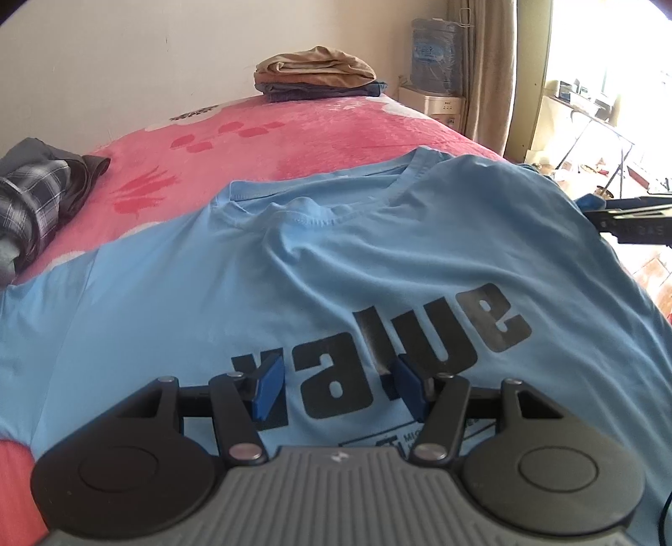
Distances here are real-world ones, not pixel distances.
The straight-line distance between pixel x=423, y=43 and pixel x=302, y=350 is 1.547 meters.
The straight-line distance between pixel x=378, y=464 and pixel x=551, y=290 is 0.185 meters.
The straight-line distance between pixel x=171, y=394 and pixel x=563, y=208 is 0.276 meters.
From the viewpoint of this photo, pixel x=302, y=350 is 0.167 meters away.
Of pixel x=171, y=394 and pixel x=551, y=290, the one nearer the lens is pixel x=171, y=394.
